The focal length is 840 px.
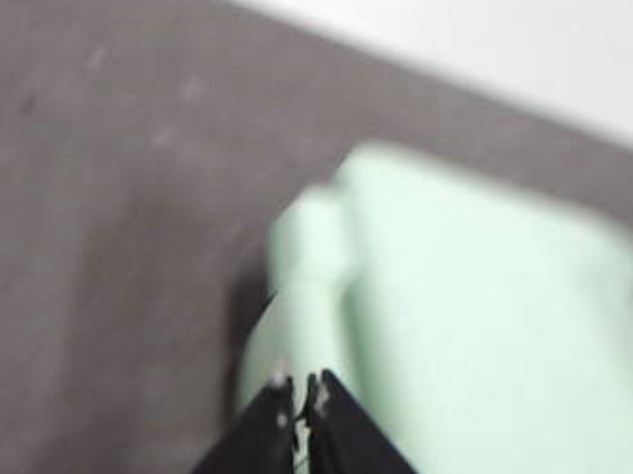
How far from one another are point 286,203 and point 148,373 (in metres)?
0.17

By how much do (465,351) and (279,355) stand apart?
6.3cm

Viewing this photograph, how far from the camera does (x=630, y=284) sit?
0.38 meters

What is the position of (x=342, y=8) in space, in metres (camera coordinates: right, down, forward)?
(0.023, -0.199, 0.721)

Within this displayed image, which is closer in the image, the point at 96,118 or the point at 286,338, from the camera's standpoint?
the point at 286,338

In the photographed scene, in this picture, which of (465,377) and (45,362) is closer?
(465,377)

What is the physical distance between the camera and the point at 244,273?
41.6 cm

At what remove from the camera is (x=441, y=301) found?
0.997 feet

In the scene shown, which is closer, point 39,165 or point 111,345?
point 111,345

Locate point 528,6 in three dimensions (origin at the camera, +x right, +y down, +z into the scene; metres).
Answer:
(0.189, -0.205, 0.741)

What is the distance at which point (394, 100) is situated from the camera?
0.68 m

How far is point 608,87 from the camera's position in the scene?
805 mm

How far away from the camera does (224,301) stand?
393 mm

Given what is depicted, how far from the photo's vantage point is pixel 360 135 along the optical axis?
60.3 cm

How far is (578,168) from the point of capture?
2.408 ft

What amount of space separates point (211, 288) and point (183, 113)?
16.3 cm

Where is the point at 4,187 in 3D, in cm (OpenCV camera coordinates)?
(-14.6, -2.3, 39.0)

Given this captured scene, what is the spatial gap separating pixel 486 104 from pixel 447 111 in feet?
0.24

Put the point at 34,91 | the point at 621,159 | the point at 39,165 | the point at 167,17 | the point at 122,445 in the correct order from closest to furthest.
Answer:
the point at 122,445 < the point at 39,165 < the point at 34,91 < the point at 167,17 < the point at 621,159

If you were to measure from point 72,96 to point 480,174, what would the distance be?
1.023 feet

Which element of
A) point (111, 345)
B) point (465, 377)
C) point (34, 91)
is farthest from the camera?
point (34, 91)

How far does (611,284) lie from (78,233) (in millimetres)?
241

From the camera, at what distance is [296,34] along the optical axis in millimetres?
707
